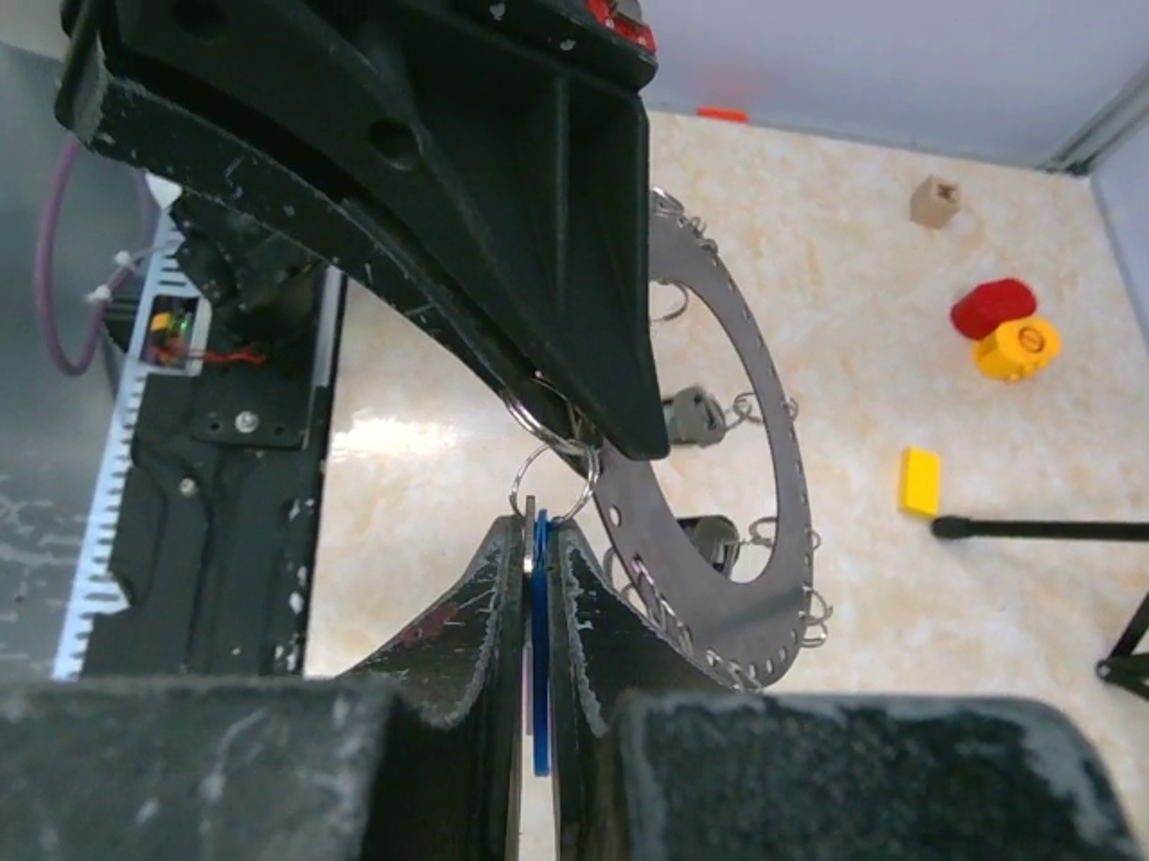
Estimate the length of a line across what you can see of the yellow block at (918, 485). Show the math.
True size ≈ 5.0 cm
Opposite edges: (917, 513), (921, 449)
Apparent size = √((921 − 917)² + (513 − 449)²) = 64 px
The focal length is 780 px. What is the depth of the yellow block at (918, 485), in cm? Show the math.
Depth = focal length × true size / apparent size = 780 × 5.0 / 64 = 60.9 cm
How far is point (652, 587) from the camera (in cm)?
16.5
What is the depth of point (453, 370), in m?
0.550
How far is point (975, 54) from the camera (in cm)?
70.1
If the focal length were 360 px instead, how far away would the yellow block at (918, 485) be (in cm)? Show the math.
Depth = focal length × true size / apparent size = 360 × 5.0 / 64 = 28.1 cm
